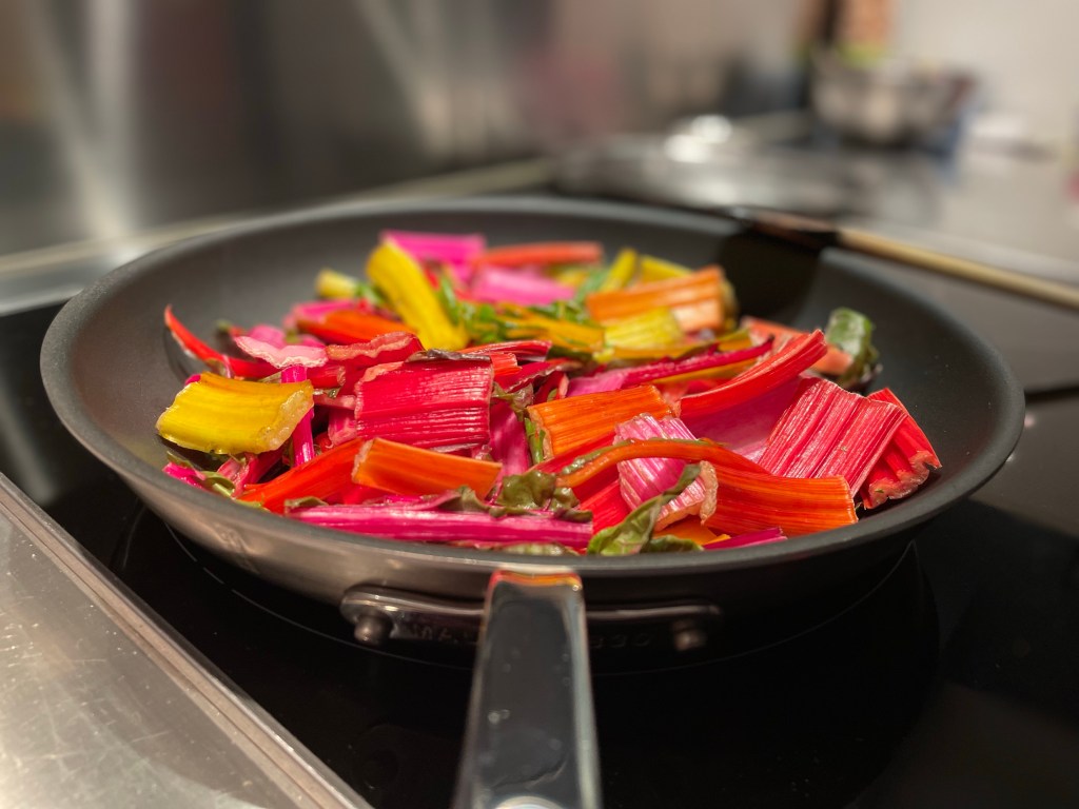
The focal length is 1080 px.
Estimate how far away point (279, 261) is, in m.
0.232
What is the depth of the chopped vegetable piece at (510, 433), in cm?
30.6
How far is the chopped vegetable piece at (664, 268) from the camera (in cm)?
43.8
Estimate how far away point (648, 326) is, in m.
0.382
